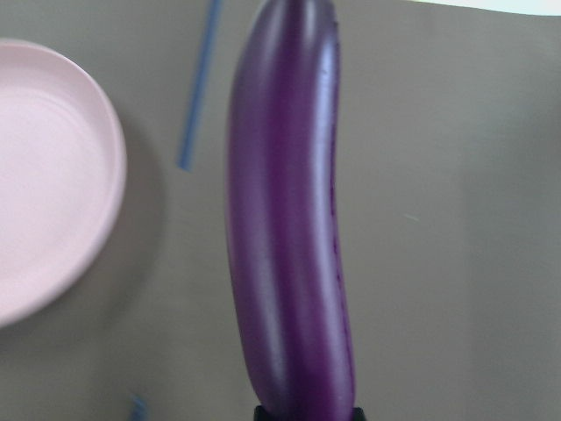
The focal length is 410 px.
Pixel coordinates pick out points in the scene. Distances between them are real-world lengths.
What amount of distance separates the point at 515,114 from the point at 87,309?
0.396m

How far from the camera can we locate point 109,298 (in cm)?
30.6

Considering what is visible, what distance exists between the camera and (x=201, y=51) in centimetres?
37.3

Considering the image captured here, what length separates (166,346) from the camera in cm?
29.9

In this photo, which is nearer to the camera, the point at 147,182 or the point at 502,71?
the point at 147,182

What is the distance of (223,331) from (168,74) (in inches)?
8.90

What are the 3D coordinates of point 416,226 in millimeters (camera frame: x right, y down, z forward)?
(110, 11, 330)

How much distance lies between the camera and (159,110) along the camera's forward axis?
13.80 inches

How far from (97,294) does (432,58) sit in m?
0.355

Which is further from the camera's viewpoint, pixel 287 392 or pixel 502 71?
pixel 502 71

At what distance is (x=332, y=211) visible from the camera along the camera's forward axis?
4.20 inches

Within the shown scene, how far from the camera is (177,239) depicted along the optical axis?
12.51 inches

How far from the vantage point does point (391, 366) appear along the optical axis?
11.65 inches

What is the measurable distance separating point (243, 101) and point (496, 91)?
350 millimetres

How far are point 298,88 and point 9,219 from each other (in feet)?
0.984

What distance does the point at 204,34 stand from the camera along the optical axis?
0.379m

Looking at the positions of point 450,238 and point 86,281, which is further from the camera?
point 450,238

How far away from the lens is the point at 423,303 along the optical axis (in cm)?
31.0

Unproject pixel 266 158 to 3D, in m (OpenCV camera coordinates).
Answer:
(-0.004, -0.013, 0.099)

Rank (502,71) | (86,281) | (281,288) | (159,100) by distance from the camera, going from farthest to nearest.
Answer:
(502,71) > (159,100) > (86,281) > (281,288)

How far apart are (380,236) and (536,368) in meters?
0.147

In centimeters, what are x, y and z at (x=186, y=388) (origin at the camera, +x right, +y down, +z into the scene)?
(-6.6, 12.4, 28.6)

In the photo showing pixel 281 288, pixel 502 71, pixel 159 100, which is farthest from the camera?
pixel 502 71
